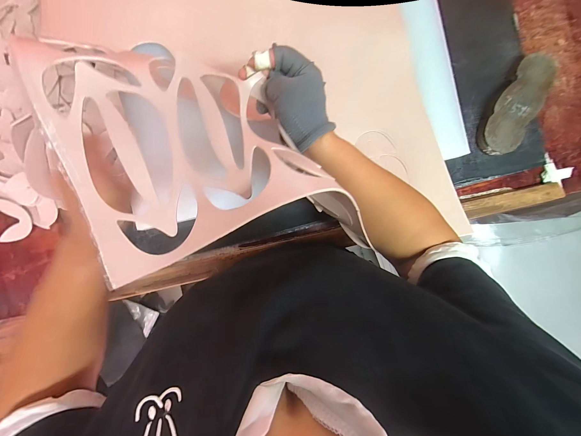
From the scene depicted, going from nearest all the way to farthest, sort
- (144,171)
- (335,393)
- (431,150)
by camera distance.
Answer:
(335,393), (144,171), (431,150)

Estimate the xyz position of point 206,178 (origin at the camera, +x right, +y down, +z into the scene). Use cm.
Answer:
(-8.1, -3.8, 23.7)

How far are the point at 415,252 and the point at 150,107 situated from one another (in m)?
0.31

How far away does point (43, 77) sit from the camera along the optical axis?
0.20 metres

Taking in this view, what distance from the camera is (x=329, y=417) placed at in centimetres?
14.7

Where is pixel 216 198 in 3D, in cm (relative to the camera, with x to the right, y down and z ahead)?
(-7.0, -1.8, 23.1)

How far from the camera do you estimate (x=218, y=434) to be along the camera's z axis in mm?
144

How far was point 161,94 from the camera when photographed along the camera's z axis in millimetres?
231

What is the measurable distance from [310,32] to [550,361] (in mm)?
535

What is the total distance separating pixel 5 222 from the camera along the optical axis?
40.4cm

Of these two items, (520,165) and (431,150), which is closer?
(431,150)

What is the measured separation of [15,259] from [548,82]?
0.99 metres

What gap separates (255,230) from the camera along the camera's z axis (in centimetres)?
43.3

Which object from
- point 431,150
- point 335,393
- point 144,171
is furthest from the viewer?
point 431,150

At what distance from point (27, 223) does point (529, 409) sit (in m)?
0.63

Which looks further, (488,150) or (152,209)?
(488,150)

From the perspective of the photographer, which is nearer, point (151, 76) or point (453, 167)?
point (151, 76)

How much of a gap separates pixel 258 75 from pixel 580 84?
0.66 m

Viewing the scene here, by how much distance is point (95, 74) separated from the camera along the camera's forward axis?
0.21m

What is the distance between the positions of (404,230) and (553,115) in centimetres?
50.9

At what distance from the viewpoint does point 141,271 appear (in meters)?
0.21

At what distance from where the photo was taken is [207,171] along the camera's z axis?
0.24 metres

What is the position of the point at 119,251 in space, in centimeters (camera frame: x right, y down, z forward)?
(-15.0, 2.9, 21.4)
